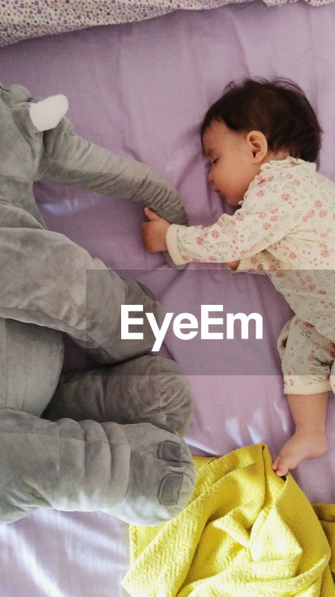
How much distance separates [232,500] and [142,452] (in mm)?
260

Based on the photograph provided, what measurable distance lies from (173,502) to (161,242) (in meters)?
0.44

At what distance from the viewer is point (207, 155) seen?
3.72 feet

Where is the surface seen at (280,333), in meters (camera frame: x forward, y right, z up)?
(1.09, 0.20, -0.06)

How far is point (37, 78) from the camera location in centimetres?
113

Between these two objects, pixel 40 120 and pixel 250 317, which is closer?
pixel 40 120

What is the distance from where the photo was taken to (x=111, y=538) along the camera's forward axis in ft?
3.20

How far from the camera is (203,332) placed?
107 centimetres

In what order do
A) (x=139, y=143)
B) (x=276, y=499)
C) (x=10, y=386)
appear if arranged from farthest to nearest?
1. (x=139, y=143)
2. (x=276, y=499)
3. (x=10, y=386)

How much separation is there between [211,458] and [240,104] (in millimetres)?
597

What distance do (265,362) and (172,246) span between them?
256mm

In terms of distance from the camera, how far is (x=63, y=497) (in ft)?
2.43

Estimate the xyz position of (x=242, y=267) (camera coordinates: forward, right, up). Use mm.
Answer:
(1079, 129, 54)

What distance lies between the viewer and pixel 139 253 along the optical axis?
1.10 m

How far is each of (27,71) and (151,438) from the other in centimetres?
70

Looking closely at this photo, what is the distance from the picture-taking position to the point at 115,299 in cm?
90

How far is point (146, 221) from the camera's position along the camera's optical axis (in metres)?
1.11

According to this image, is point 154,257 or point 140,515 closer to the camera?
point 140,515

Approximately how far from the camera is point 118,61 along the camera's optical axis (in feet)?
3.78

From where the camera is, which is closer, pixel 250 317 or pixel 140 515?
pixel 140 515

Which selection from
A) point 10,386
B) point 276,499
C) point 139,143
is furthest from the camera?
point 139,143

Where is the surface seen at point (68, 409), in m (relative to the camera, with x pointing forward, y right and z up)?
(0.92, -0.15, -0.16)

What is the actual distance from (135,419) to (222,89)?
632 millimetres
